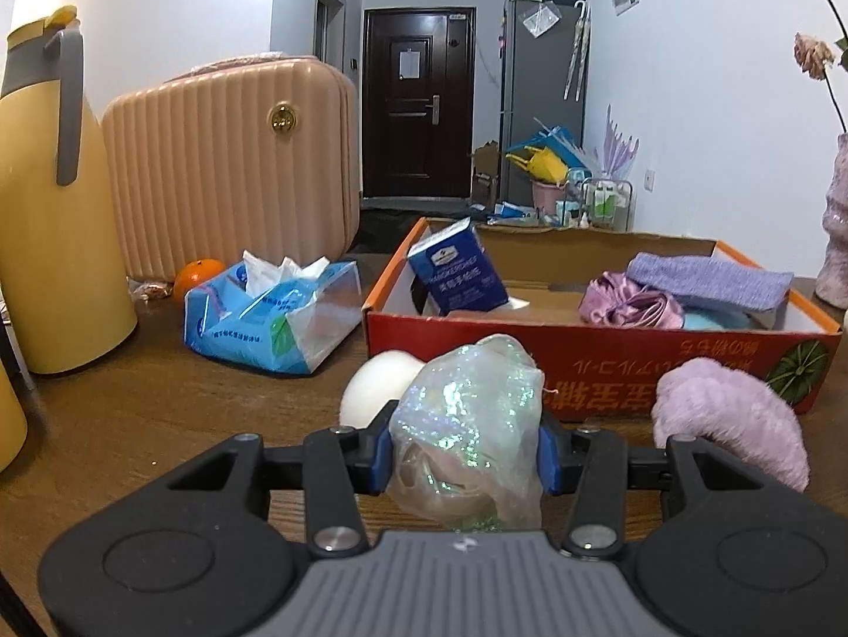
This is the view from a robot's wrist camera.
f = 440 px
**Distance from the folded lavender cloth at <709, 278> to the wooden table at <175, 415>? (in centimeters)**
40.5 cm

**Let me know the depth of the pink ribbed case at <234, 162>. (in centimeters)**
37.1 cm

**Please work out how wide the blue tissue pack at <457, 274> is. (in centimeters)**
5.6 cm

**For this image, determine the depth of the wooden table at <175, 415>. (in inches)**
9.5 in

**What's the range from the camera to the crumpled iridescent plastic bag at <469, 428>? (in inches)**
4.5 in

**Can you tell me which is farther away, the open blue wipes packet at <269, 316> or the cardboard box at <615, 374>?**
The open blue wipes packet

